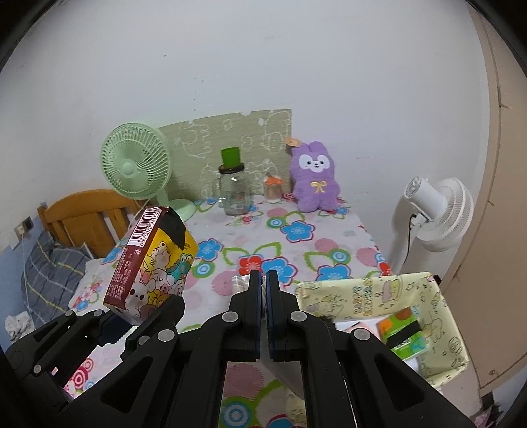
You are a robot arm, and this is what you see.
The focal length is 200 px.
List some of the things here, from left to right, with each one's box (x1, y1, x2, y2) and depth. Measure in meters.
- green fan: [101, 123, 196, 221]; 0.404 m
- glass jar: [217, 163, 251, 216]; 0.547 m
- purple plush toy: [290, 141, 340, 212]; 0.545 m
- green packet: [377, 307, 427, 360]; 0.194 m

